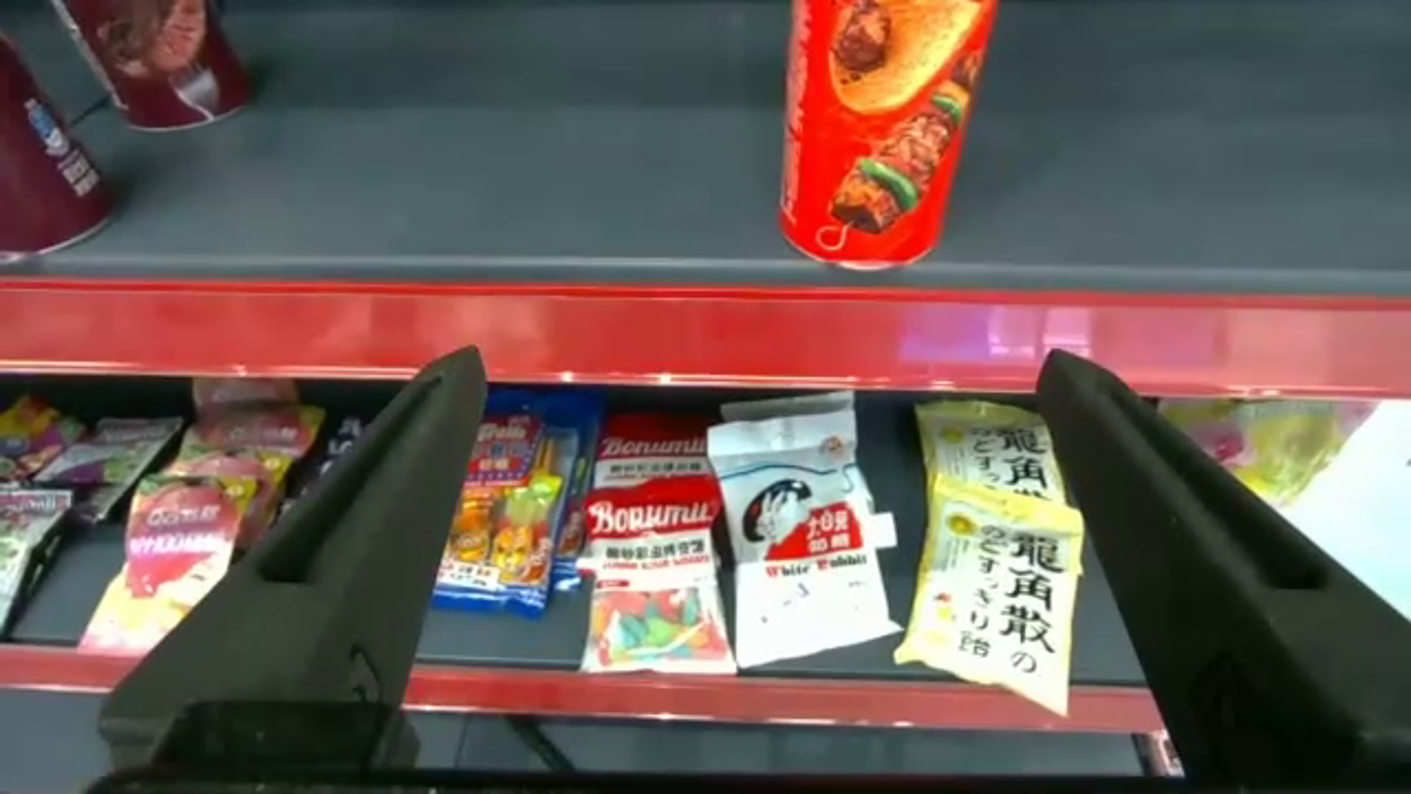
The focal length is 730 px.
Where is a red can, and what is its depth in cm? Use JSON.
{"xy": [885, 54], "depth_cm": 22.6}
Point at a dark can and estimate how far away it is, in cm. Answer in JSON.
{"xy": [56, 206], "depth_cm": 30.0}
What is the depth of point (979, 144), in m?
0.348
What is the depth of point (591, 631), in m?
0.612
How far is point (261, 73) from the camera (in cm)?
43.6
